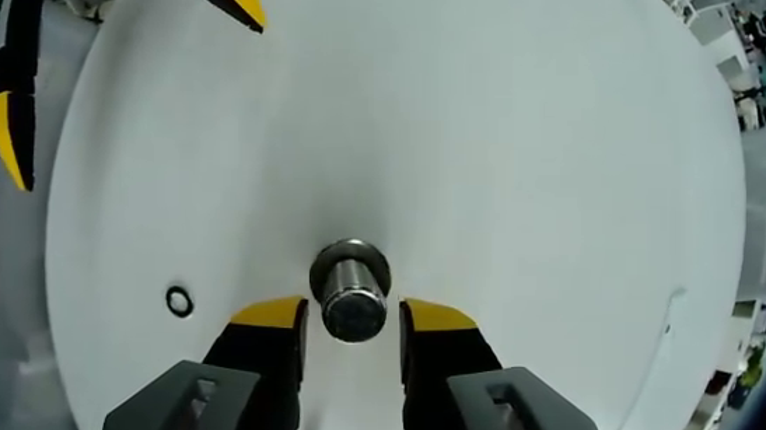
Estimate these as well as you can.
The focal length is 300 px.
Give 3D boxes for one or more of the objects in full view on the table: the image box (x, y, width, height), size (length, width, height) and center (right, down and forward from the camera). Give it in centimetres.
metal cylinder: [311, 240, 80, 103]; [3.3, 2.5, 6.7]; [-1.3, 2.5, 11.3] cm

